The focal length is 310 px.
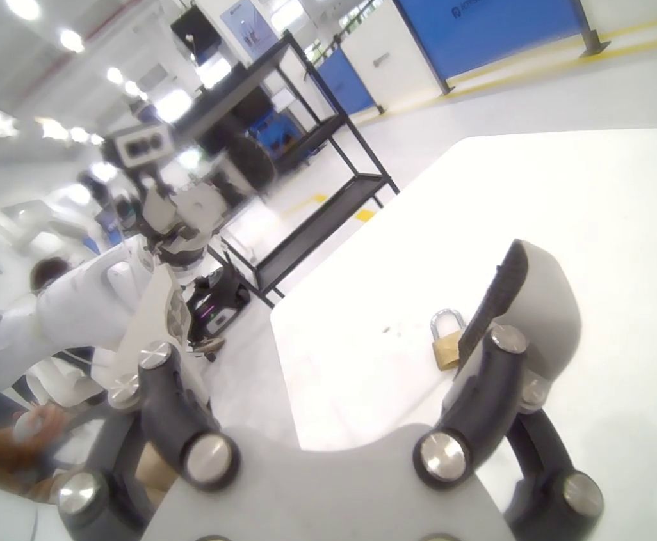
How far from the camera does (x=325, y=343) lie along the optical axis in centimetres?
48.9

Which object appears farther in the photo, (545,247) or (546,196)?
(546,196)

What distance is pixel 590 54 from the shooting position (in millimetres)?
1662

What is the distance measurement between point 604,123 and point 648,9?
0.857m

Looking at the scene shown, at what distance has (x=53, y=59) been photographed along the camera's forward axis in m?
3.669

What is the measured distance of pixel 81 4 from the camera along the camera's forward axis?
3.246 metres

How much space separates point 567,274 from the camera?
30.1 cm

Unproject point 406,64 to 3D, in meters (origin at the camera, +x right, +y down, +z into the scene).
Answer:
(0.828, -2.203, 3.078)

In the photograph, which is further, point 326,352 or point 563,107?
point 563,107

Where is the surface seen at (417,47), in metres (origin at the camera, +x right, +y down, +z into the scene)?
(0.863, -2.176, 2.787)

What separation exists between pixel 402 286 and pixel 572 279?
0.218 metres

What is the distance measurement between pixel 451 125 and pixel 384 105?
1906 mm

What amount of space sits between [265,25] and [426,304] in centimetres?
382.3

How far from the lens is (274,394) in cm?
150.8

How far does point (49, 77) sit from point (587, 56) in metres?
5.905

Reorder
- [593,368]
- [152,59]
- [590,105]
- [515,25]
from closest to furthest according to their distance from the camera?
[593,368], [590,105], [515,25], [152,59]

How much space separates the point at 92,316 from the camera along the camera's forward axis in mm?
406

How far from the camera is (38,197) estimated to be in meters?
4.572

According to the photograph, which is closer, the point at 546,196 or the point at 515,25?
the point at 546,196

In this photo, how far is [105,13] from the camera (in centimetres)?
364.8

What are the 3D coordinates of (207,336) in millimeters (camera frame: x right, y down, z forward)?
(-883, 479, 2291)

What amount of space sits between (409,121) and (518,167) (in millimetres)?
3087

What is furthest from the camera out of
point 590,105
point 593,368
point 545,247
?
point 590,105
